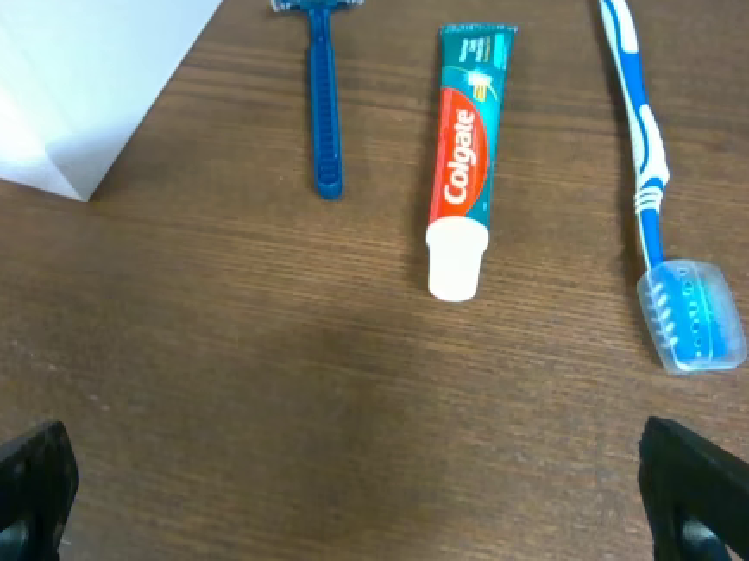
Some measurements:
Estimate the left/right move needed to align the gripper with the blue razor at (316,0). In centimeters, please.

left: 1.5 cm

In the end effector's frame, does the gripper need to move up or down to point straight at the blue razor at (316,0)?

up

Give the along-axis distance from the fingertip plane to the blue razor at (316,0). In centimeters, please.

about 23.4 cm

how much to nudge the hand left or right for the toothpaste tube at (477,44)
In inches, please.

right: 2.3 in

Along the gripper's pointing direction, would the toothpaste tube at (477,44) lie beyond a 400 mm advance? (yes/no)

no

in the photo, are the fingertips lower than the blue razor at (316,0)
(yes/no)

yes

